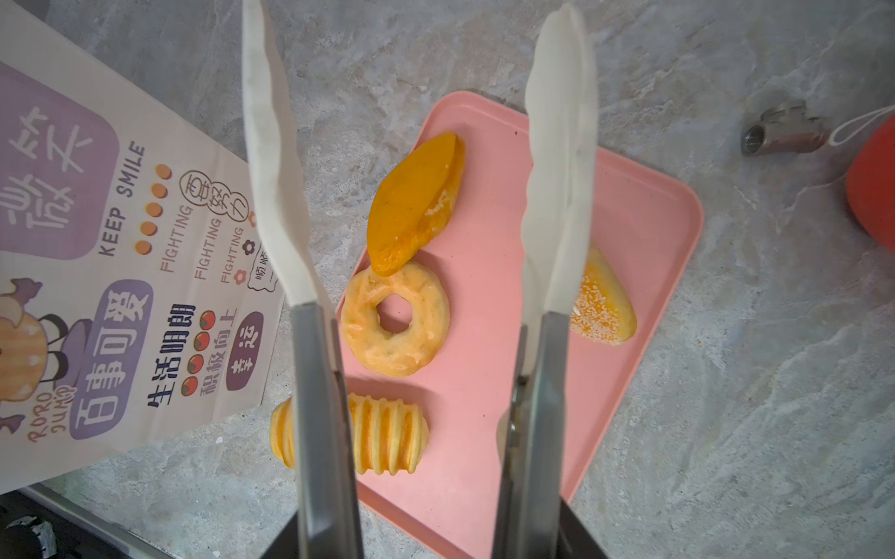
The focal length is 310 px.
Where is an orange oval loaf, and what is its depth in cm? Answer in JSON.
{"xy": [389, 432], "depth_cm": 27.3}
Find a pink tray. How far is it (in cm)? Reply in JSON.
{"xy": [439, 503], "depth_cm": 30.1}
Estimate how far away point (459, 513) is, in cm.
29.8
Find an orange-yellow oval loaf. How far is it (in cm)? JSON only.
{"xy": [415, 199], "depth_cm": 26.5}
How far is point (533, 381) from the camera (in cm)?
7.3
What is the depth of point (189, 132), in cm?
20.7
